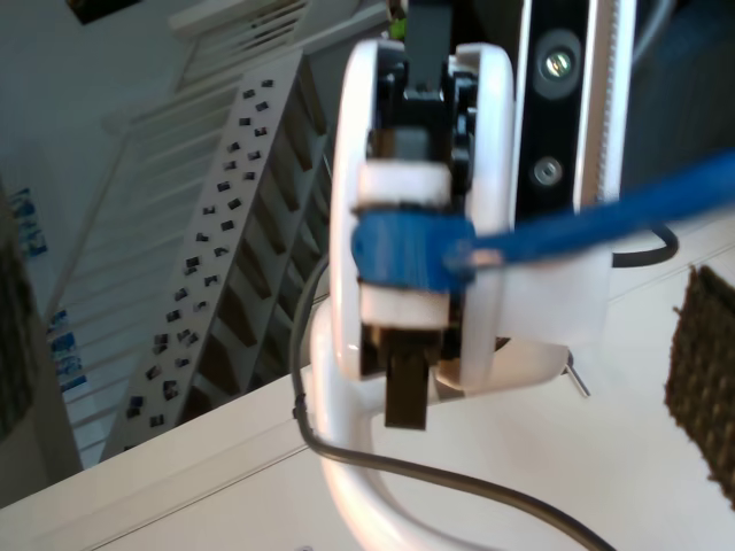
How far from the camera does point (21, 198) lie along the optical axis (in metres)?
3.58

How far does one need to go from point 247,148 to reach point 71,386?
1367mm

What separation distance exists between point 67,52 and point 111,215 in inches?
38.29

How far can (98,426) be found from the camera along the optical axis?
308.0cm

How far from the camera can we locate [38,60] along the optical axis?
3730 mm

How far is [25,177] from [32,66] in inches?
24.31

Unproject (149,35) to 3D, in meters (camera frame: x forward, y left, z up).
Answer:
(3.727, 1.195, 1.260)

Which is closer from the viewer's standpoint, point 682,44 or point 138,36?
point 682,44

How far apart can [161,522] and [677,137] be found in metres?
1.30

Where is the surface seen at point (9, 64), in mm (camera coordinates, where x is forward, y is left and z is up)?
(3737, 1944, 1107)

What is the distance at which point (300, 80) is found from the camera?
366.4cm

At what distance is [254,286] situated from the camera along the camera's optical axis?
11.043 ft

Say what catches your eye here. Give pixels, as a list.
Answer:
- cable [597, 219]
- plug [408, 250]

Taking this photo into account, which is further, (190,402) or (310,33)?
(310,33)

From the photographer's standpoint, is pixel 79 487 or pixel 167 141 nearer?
pixel 79 487

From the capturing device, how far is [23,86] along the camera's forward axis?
370.9 cm

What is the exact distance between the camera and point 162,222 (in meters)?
3.43

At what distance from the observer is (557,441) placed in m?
1.51
